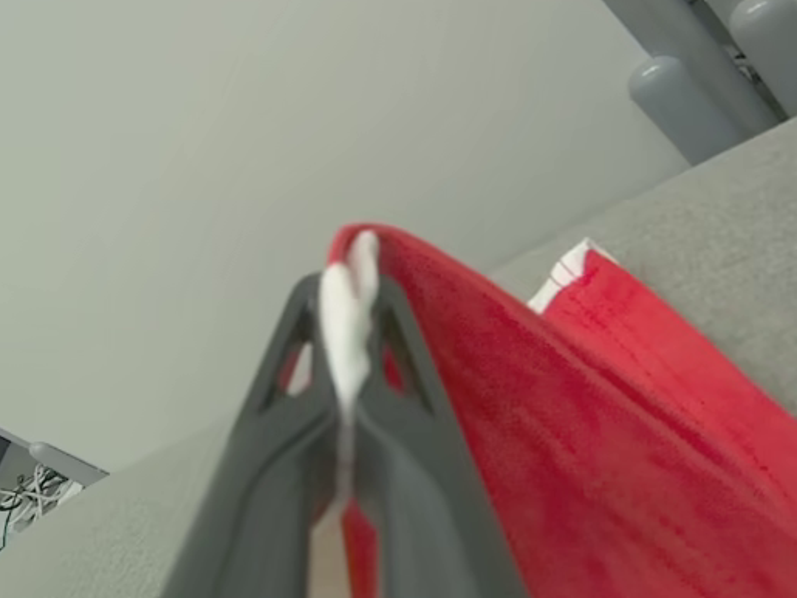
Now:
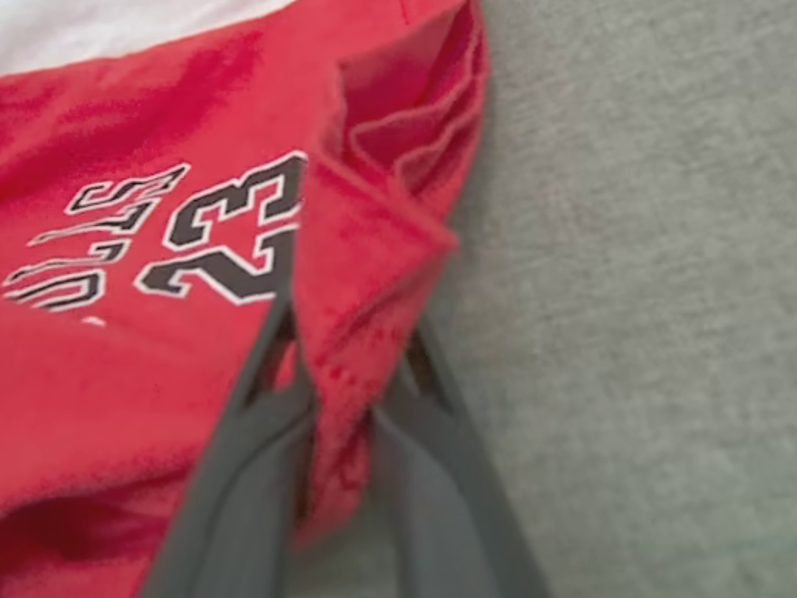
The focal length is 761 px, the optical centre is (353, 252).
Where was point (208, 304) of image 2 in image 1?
out of view
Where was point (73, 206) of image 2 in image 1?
out of view
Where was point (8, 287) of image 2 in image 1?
out of view
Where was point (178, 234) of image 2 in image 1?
out of view
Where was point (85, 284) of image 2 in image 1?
out of view
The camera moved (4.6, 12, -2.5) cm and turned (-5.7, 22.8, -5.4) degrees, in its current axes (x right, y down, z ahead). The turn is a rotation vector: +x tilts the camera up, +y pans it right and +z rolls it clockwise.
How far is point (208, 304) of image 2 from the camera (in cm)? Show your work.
Same point in image 1: out of view, so can't triangulate
Depth ≈ 12.2 cm
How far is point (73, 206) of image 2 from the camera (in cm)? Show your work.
Same point in image 1: out of view, so can't triangulate
Depth ≈ 16.3 cm
